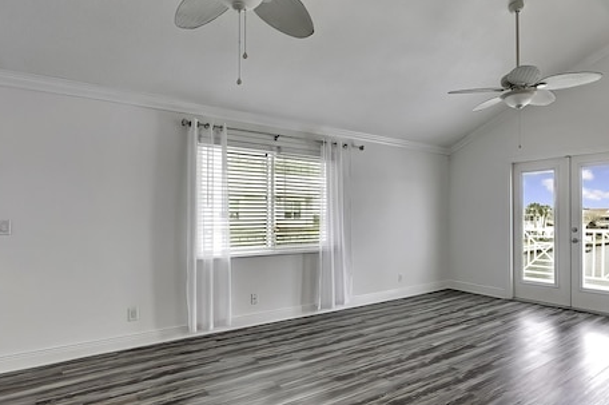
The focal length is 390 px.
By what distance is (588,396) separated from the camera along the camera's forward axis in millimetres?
2530

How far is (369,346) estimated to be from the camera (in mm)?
3773

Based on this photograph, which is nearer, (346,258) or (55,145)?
(55,145)

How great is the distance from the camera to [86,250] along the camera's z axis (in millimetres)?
3864

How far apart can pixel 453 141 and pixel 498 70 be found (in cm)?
190

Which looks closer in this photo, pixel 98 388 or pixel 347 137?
pixel 98 388

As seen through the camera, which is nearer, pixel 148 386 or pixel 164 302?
pixel 148 386

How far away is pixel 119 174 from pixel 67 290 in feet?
3.84

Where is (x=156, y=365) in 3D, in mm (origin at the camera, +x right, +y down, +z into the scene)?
(-1272, 1435, 3506)

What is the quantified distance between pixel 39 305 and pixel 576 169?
20.8ft

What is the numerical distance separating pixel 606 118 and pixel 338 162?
3.50 m

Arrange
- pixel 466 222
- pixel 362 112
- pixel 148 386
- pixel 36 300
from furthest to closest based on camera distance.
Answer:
pixel 466 222, pixel 362 112, pixel 36 300, pixel 148 386

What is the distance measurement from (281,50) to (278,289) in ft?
9.11

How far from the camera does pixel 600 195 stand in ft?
15.5

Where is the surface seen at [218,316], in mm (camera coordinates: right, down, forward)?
(-929, 1263, 4371)

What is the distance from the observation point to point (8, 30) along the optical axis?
3.25m

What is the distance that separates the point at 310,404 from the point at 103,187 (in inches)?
111

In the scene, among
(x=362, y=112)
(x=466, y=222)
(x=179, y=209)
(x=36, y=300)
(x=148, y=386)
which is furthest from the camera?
(x=466, y=222)

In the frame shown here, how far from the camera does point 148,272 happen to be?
13.6ft

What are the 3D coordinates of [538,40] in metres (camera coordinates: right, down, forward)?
(2.69, -1.85, 4.23)

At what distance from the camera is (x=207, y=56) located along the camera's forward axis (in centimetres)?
379

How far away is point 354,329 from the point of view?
4383 millimetres

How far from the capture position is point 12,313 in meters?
3.58
